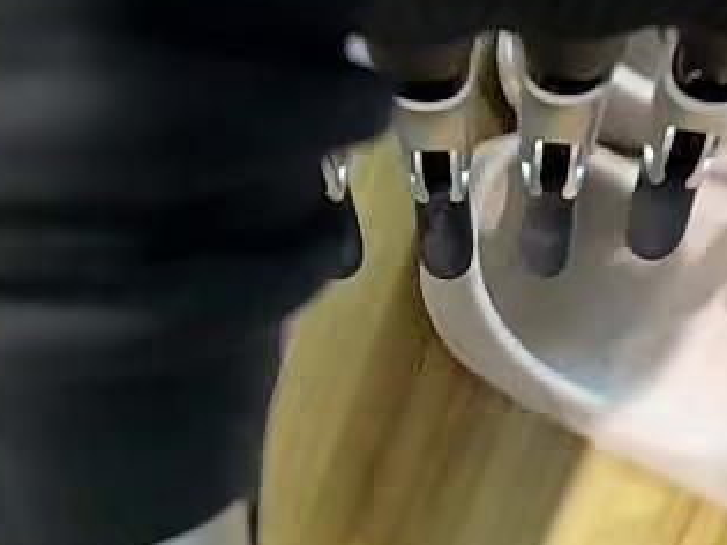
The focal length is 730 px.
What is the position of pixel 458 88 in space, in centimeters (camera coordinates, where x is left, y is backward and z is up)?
(-1.6, -12.7, 2.9)

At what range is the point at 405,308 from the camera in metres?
0.375

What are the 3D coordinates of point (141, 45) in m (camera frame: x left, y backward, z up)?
(0.013, -0.046, 0.013)

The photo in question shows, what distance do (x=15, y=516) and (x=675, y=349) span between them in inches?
9.31

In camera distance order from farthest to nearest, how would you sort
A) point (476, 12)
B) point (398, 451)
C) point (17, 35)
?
1. point (398, 451)
2. point (476, 12)
3. point (17, 35)

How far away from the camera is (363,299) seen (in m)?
0.363

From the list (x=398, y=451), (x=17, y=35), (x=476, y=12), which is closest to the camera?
(x=17, y=35)

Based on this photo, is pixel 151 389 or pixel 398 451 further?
pixel 398 451

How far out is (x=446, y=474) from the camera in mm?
361

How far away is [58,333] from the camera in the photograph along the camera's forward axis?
0.048 m

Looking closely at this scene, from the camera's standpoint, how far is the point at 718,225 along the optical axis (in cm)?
25.1

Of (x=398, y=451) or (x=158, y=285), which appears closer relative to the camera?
(x=158, y=285)

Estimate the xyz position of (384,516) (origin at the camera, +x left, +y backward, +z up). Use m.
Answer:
(-0.011, -0.389, -0.135)

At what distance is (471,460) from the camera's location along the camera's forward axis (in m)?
0.350

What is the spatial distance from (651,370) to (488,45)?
6.77 inches

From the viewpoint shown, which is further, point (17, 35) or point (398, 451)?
point (398, 451)

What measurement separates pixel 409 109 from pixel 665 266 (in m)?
0.170

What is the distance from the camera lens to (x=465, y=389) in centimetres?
36.8

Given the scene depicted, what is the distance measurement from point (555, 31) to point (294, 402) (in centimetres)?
30.3

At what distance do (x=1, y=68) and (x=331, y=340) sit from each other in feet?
1.048

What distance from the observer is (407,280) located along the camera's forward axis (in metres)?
0.371

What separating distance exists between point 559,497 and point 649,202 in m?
0.188

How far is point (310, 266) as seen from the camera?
59 millimetres
